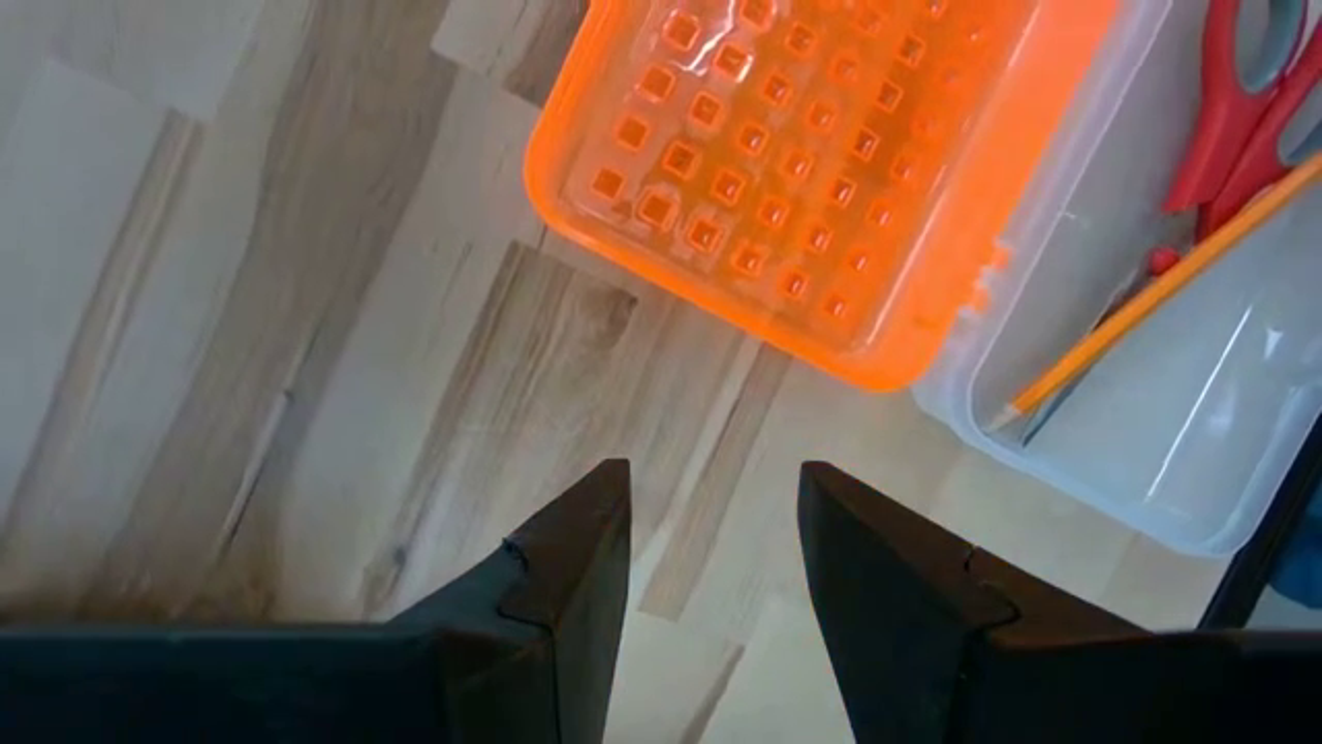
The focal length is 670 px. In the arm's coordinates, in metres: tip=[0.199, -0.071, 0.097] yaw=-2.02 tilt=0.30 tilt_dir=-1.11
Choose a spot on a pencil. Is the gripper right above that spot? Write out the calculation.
Pencil: pixel (1205, 255)
Going straight down, the gripper lands at: (634, 398)
Error right in the picture: about 0.203 m
Error up in the picture: about 0.048 m
Picture right, in the arm's axes = (cos(yaw), sin(yaw)) = (cos(-2.02), sin(-2.02)) = (-0.434, -0.901)
Picture up, in the arm's axes = (-sin(yaw), cos(yaw)) = (0.901, -0.434)
Move = error right * picture right + error up * picture up = 0.203 * (-0.434, -0.901) + 0.048 * (0.901, -0.434) = (-0.045, -0.204) m
Target = tip + move = (0.199, -0.071) + (-0.045, -0.204) = (0.154, -0.275) m
Length of the move = sqrt((-0.045)^2 + (-0.204)^2) = 0.209 m
Lined up (within 0.02 m)? 0.209 >= 0.02, so no
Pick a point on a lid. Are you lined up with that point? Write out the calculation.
Lid: pixel (788, 147)
Going straight down, the gripper lands at: (634, 398)
Error right in the picture: about 0.050 m
Error up in the picture: about 0.081 m
Picture right, in the arm's axes = (cos(yaw), sin(yaw)) = (cos(-2.02), sin(-2.02)) = (-0.434, -0.901)
Picture up, in the arm's axes = (-sin(yaw), cos(yaw)) = (0.901, -0.434)
Move = error right * picture right + error up * picture up = 0.050 * (-0.434, -0.901) + 0.081 * (0.901, -0.434) = (0.051, -0.080) m
Target = tip + move = (0.199, -0.071) + (0.051, -0.080) = (0.250, -0.151) m
Length of the move = sqrt(0.051^2 + (-0.080)^2) = 0.095 m
Lined up (within 0.02 m)? 0.095 >= 0.02, so no
